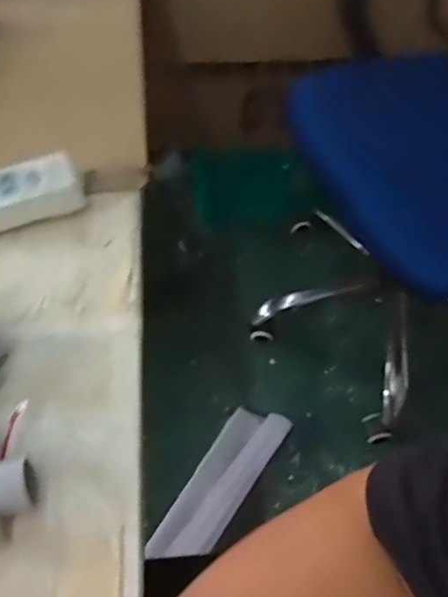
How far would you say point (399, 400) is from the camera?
1.145 meters

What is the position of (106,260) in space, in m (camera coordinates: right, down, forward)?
(-0.102, -0.033, 0.480)

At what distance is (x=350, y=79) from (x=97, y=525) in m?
0.761

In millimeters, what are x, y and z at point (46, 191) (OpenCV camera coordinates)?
(-154, -92, 482)

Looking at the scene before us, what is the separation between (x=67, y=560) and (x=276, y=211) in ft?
3.951

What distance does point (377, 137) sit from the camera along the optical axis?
89.2cm

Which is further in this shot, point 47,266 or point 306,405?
point 306,405

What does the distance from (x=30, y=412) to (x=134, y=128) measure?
0.348 m

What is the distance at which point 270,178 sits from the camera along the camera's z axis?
143.0 cm

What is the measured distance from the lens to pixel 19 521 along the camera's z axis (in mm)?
355

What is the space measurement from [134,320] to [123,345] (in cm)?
2.4

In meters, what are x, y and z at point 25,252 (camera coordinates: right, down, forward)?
(-0.173, -0.040, 0.481)

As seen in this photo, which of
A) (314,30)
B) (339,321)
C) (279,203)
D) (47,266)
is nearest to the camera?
(47,266)

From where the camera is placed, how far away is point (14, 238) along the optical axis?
488mm

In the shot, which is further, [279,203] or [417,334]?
[279,203]

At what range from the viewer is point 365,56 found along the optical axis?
3.443 ft

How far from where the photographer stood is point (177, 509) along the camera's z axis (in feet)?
3.166

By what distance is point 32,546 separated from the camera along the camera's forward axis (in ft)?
1.144

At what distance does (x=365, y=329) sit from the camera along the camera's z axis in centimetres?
132.0

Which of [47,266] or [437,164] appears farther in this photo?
[437,164]

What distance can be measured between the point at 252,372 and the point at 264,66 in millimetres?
623

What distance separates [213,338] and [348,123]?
54.6cm

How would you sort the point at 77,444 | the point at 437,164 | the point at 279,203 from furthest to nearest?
the point at 279,203, the point at 437,164, the point at 77,444
